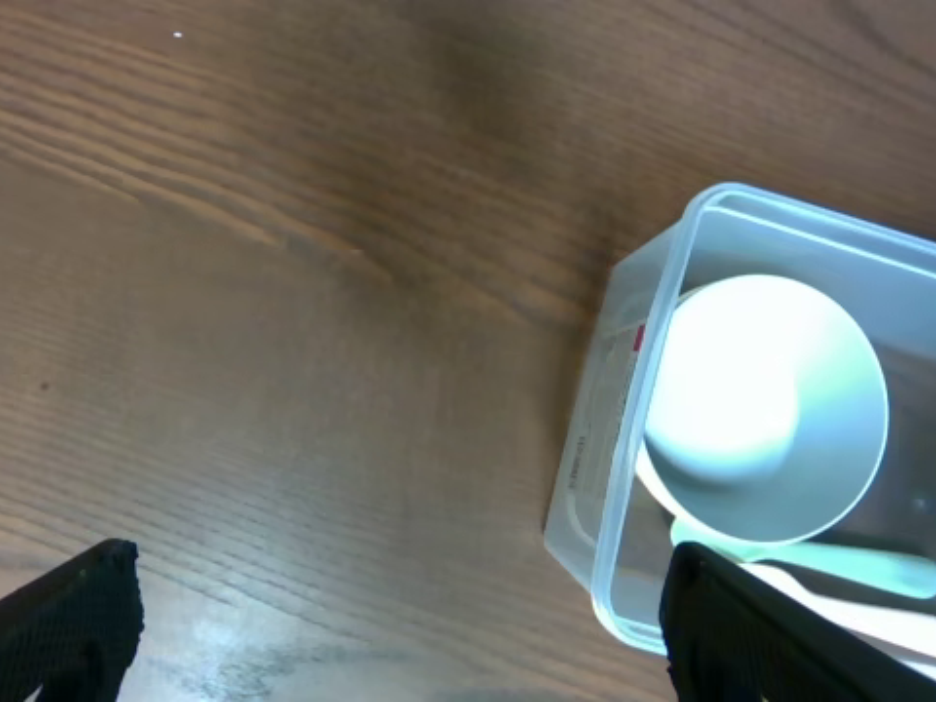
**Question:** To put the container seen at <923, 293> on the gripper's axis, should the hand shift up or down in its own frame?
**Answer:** To aim directly at the container seen at <923, 293>, the end effector must shift, in its own frame, down.

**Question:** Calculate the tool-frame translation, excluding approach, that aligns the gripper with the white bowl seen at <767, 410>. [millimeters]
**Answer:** The gripper should go 192 mm right and 97 mm down.

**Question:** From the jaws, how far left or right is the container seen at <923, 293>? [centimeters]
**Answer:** It's 24.1 cm right.

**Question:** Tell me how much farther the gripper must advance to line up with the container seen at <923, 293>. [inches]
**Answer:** About 7.8 in, forward only.

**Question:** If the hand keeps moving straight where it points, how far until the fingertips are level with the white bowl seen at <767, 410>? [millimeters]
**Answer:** It's 207 mm.

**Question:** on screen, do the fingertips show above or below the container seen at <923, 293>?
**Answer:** The fingertips appear below the container seen at <923, 293> in the camera image.

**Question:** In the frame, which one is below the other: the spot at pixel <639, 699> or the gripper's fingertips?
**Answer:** In the frame, the spot at pixel <639, 699> is below the gripper's fingertips.

